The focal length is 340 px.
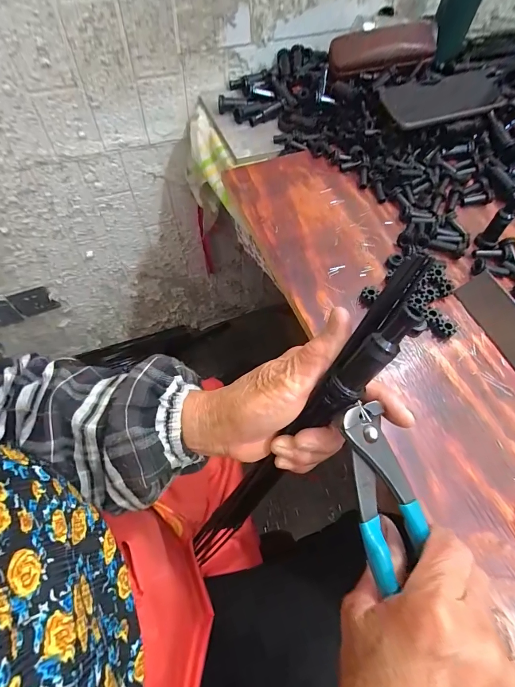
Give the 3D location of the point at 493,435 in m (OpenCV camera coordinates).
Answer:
(0.213, 0.083, 0.307)

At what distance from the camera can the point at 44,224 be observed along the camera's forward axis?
696 mm

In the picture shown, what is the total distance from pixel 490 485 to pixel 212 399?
246 mm

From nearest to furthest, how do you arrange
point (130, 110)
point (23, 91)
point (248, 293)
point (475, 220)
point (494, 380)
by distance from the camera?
point (494, 380)
point (475, 220)
point (23, 91)
point (130, 110)
point (248, 293)

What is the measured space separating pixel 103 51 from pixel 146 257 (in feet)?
1.407

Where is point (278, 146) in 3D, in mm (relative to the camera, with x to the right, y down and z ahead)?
(33, -303, 526)

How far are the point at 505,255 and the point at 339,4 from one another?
50.0cm

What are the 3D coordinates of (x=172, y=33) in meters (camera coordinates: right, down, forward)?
(-0.130, -0.473, 0.518)

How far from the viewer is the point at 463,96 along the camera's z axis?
523 millimetres

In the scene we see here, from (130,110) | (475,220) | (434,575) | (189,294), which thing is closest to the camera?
(434,575)

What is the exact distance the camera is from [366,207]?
0.447 meters

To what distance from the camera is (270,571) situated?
16.31 inches

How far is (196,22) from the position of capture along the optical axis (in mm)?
521

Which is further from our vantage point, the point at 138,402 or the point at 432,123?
the point at 432,123

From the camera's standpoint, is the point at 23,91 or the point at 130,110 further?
the point at 130,110

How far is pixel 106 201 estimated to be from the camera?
704 mm

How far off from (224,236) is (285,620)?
786 millimetres

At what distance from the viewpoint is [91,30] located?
484 mm

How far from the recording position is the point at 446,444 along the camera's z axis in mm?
302

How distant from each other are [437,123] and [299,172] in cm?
19.7

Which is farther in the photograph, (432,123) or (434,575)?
(432,123)

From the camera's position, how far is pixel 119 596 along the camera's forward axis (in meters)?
0.244

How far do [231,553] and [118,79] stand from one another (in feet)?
2.449
